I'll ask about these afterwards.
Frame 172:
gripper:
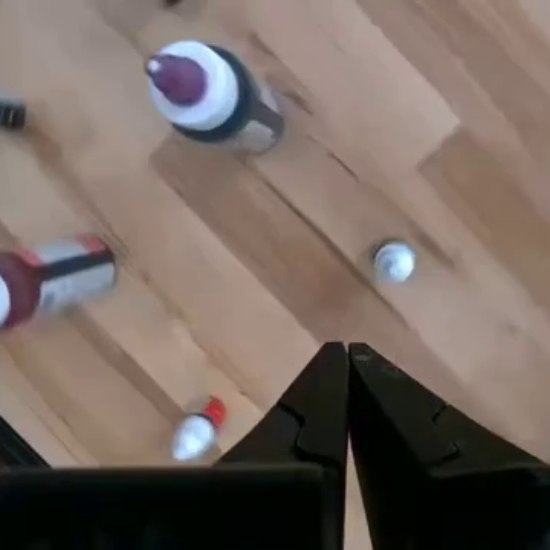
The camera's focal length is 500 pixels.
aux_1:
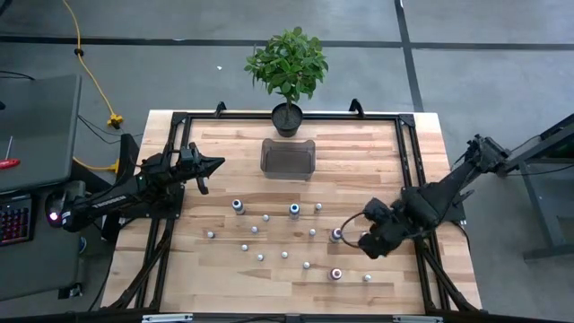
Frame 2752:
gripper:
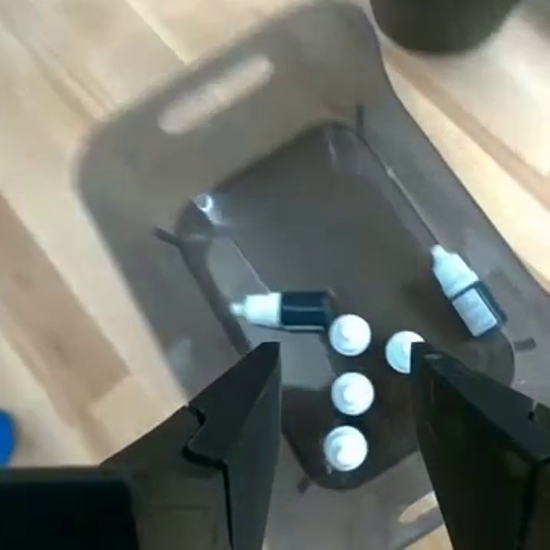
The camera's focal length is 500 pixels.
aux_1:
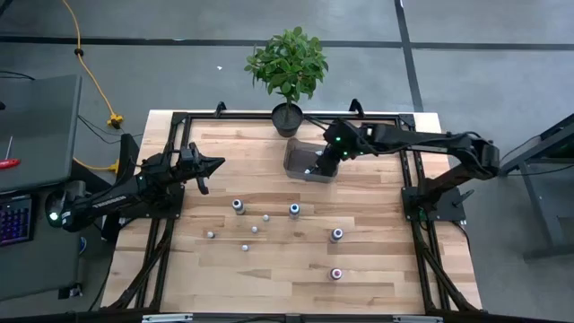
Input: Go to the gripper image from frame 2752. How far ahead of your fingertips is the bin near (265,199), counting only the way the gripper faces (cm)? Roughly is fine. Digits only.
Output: 18
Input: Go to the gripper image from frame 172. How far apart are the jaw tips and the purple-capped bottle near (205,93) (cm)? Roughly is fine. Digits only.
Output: 10
